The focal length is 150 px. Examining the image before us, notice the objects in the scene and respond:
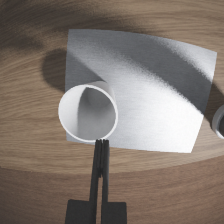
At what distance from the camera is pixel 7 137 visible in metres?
0.360

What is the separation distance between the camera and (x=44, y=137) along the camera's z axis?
345mm

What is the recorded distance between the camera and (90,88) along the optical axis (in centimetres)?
28.8

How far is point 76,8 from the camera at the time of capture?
236 mm

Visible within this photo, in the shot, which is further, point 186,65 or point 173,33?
point 186,65

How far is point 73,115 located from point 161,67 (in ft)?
0.609

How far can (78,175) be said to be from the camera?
1.261 m

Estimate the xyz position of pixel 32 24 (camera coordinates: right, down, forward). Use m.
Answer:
(-0.176, -0.191, 0.249)

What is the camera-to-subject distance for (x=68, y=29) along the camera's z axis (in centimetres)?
25.3

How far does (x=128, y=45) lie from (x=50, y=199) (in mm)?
1900

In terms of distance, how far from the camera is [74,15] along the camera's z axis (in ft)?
0.791

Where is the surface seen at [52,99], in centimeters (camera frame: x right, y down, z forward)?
(-13.3, -2.7, 30.7)

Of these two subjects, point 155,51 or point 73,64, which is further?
point 73,64

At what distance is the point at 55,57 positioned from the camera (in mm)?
275

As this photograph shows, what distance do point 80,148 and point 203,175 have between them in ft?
4.633

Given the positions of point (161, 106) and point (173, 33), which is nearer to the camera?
point (173, 33)

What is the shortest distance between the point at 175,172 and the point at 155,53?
4.046ft
